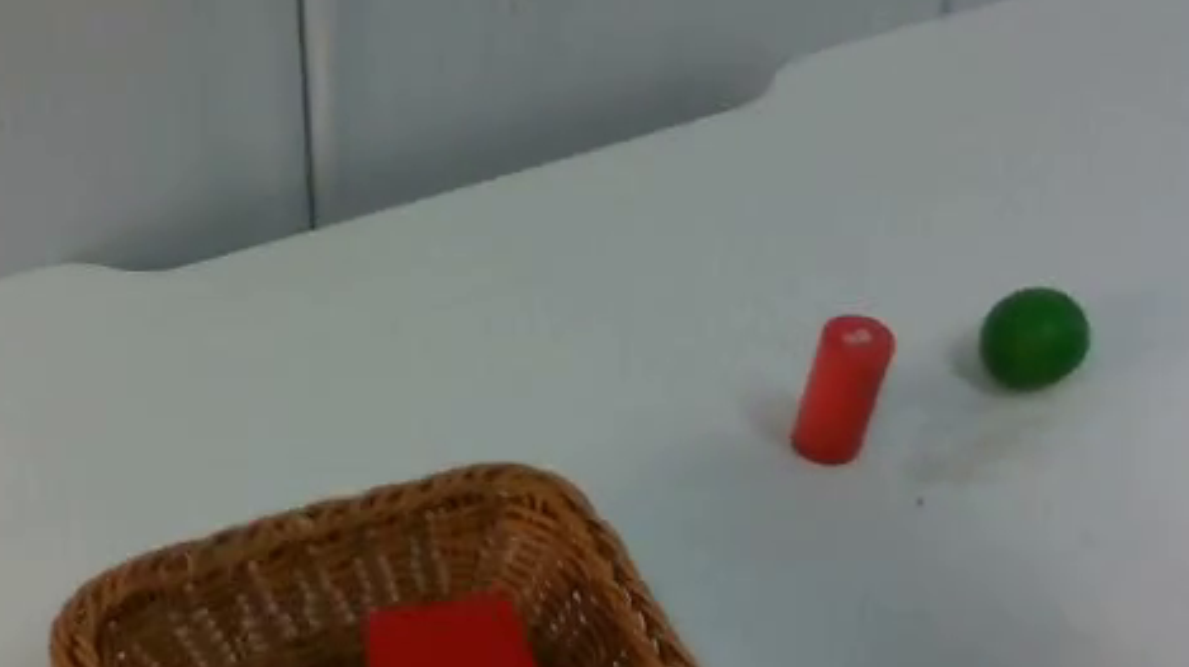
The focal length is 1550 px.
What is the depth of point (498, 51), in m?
0.789
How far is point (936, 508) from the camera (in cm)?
63.0
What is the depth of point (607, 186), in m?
0.799
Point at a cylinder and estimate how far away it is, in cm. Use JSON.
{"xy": [858, 346], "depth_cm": 61.0}
